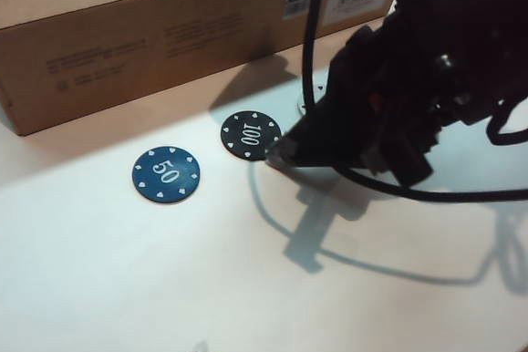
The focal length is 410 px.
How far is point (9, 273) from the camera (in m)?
0.205
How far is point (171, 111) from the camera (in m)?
0.268
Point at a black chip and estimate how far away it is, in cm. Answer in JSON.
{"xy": [249, 131], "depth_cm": 26.4}
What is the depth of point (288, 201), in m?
0.241
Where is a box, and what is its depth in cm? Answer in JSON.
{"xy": [63, 54], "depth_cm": 22.3}
